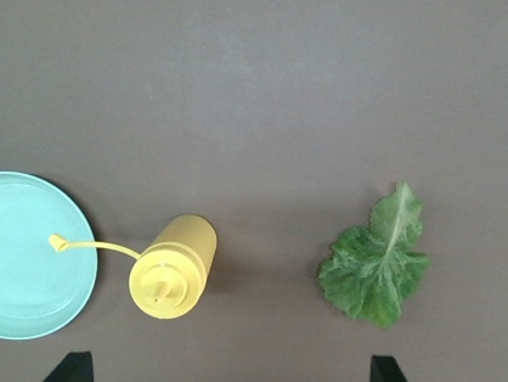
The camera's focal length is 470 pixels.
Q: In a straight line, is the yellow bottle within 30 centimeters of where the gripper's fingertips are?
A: yes
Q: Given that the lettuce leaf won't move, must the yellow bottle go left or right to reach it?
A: right
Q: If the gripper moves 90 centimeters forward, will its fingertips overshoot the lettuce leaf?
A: yes
